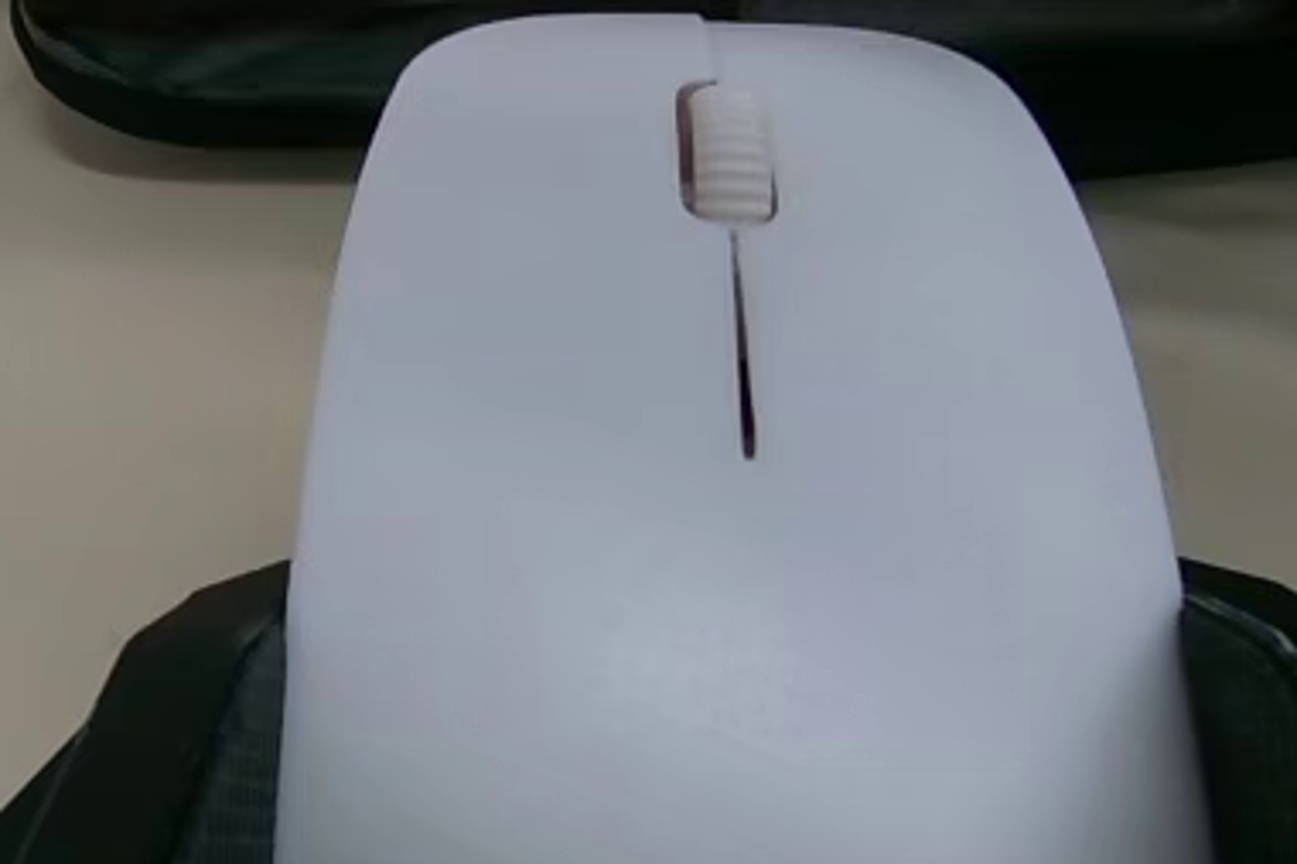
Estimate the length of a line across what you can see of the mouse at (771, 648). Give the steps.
True size ≈ 5.4 cm
Opposite edges: (288, 648), (1175, 648)
Apparent size = 1175 − 288 = 887 px
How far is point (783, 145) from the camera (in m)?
0.105
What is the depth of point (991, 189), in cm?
10.4
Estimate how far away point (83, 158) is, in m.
0.280
